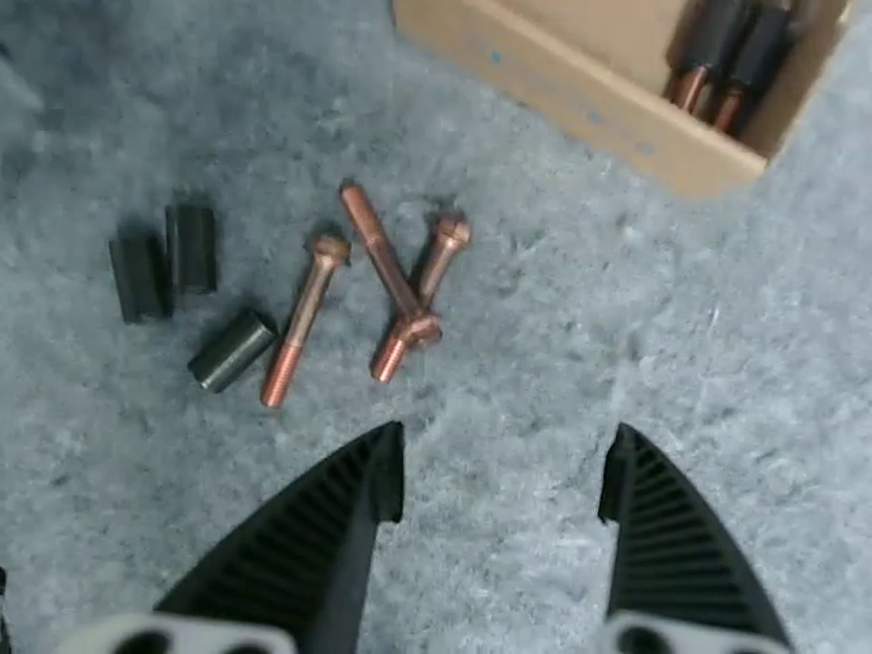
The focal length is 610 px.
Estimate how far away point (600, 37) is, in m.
0.27
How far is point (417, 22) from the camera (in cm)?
25.1
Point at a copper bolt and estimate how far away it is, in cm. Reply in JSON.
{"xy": [331, 251], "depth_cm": 24.6}
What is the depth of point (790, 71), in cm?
24.5
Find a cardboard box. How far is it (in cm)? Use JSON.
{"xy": [586, 61], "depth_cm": 21.5}
